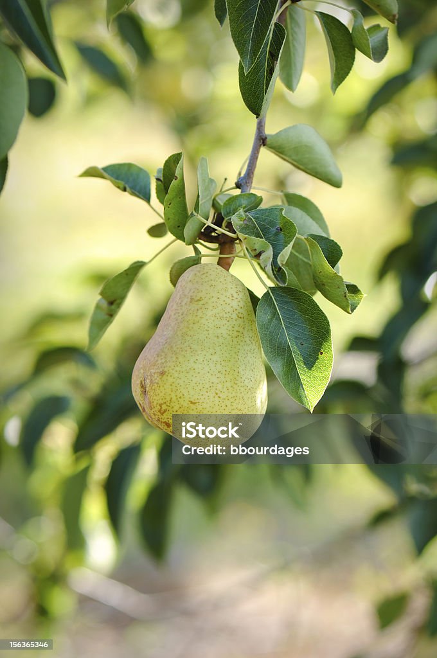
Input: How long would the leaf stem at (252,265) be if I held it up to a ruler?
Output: 1 inch
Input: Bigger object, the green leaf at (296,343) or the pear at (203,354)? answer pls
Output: The pear
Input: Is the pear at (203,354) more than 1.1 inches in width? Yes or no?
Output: Yes
